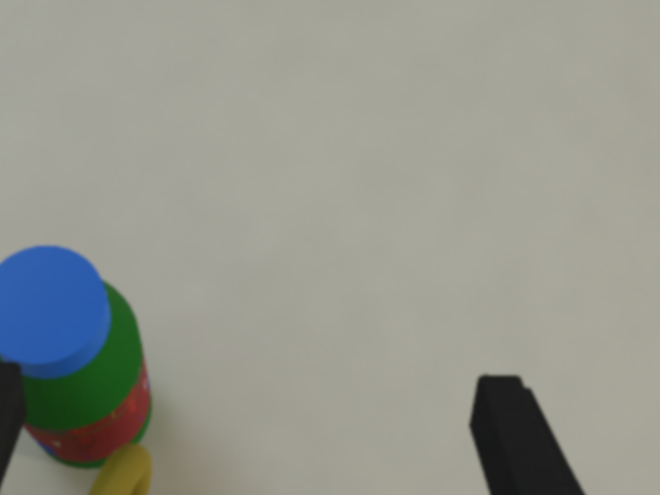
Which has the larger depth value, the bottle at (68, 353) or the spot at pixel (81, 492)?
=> spot at pixel (81, 492)
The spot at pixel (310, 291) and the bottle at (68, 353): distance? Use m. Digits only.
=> 0.142
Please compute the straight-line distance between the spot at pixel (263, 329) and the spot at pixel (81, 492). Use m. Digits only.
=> 0.085
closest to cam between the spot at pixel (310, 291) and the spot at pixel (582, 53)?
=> spot at pixel (310, 291)
